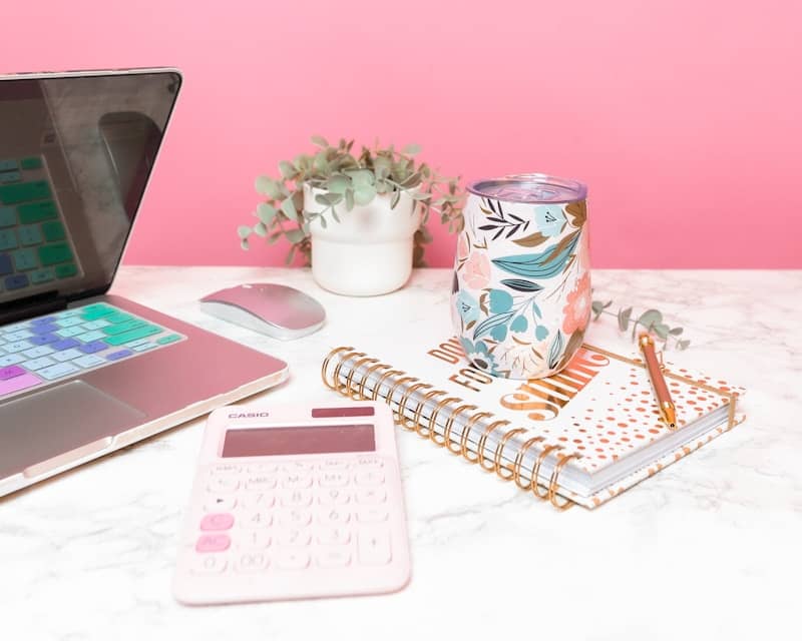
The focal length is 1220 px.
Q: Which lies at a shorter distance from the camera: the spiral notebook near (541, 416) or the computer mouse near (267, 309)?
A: the spiral notebook
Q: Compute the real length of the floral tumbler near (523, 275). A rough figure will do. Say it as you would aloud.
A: twelve centimetres
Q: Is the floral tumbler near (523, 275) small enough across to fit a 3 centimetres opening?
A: nope
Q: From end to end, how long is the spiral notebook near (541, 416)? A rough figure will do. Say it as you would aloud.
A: twenty-three centimetres
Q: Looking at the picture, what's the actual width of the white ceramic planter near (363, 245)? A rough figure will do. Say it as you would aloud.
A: eight centimetres
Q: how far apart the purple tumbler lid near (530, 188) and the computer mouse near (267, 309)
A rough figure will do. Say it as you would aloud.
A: twenty-one centimetres
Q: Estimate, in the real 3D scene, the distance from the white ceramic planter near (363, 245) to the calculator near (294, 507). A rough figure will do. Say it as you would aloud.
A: thirty-one centimetres
